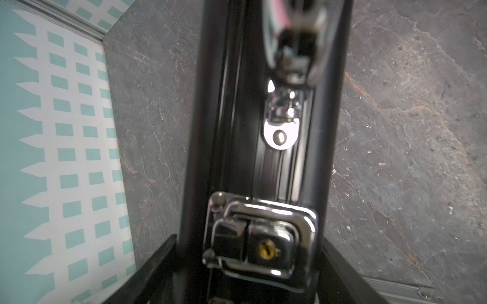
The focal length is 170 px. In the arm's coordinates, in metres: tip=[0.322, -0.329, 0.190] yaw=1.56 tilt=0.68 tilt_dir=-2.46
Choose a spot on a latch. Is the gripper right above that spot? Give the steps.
Latch: at (259, 236)
Where the gripper would land: (246, 243)
Gap right in the picture ≈ 0.019 m
Gap up in the picture ≈ 0.017 m
Picture right, in the arm's axes = (cos(yaw), sin(yaw)) = (cos(1.56), sin(1.56)) = (0.011, 1.000)
Picture up, in the arm's axes = (-sin(yaw), cos(yaw)) = (-1.000, 0.011)
Move = gap right × picture right + gap up × picture up = 0.019 × (0.011, 1.000) + 0.017 × (-1.000, 0.011) = (-0.017, 0.019) m
Target = tip + move = (0.322, -0.329) + (-0.017, 0.019) = (0.305, -0.310) m
Distance to move = √((-0.017)² + 0.019²) = 0.025 m
Lined up (within 0.02 m)? 0.025 ≥ 0.02, so no
